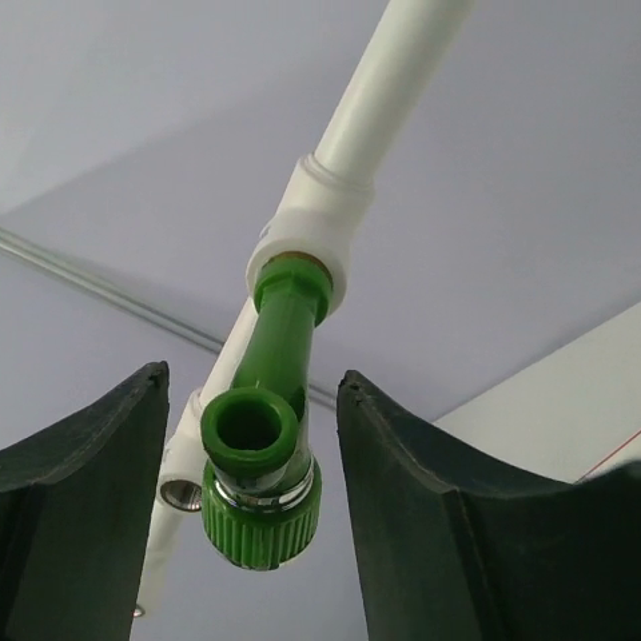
How far is the green faucet at pixel (x=266, y=453) from where the fingertips are? Report lengths in inches. Reply in plain English.
Distance from the fingertips to the green faucet at pixel (x=266, y=453): 1.2 in.
